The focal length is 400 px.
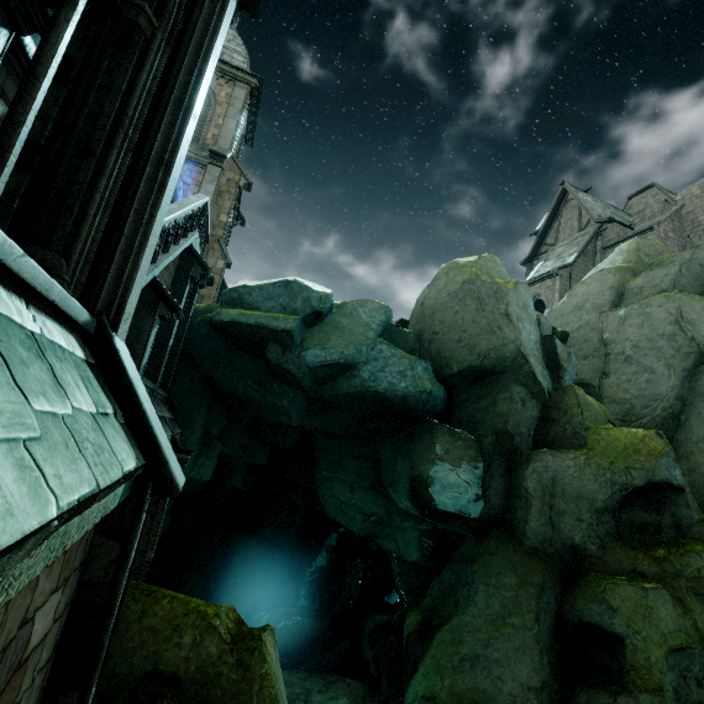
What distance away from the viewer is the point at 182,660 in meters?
4.49

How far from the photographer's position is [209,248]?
2031cm

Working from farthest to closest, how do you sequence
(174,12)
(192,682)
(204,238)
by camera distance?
(204,238), (192,682), (174,12)

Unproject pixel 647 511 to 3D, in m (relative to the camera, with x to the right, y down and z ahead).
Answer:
(8.42, 4.57, 11.29)

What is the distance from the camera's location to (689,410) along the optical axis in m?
13.4

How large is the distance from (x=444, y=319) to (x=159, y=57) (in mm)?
11242

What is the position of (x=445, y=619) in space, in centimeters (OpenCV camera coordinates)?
(287, 825, 1202)

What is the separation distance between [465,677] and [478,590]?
209 cm

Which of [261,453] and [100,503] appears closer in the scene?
[100,503]

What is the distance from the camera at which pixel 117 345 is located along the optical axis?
377 centimetres

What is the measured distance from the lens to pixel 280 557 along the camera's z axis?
2437 cm

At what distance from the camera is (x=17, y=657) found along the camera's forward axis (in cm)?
232

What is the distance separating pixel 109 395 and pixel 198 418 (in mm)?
12403

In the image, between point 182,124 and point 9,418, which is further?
point 182,124

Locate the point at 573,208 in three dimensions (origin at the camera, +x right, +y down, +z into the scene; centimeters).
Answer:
(1890, -1224, 3440)

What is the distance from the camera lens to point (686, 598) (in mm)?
9599

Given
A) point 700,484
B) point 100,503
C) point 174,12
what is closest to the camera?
point 100,503

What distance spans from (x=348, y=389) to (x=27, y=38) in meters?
11.1

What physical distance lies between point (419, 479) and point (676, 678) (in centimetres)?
716

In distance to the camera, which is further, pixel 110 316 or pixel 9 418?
pixel 110 316

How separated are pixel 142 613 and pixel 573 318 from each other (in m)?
19.7

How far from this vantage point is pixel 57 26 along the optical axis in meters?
2.57

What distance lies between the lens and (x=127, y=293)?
13.2 ft
